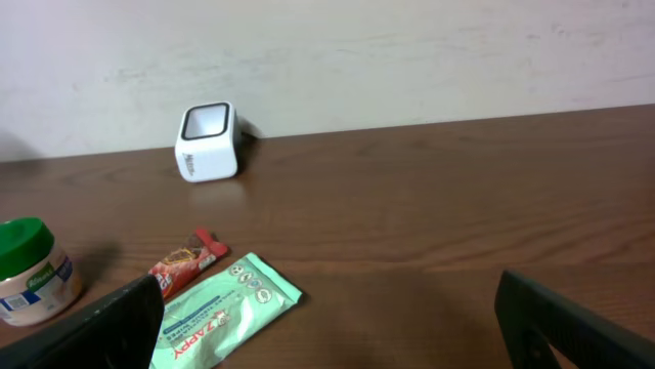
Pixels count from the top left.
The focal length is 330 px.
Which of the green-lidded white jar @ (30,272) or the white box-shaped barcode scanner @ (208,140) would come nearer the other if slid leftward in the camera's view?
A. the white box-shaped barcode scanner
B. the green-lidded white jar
A. the white box-shaped barcode scanner
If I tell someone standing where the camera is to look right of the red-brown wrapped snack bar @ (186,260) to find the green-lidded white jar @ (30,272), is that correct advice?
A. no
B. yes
A. no
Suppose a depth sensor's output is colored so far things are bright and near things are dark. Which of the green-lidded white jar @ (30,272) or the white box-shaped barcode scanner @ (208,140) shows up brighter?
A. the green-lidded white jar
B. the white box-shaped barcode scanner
B. the white box-shaped barcode scanner
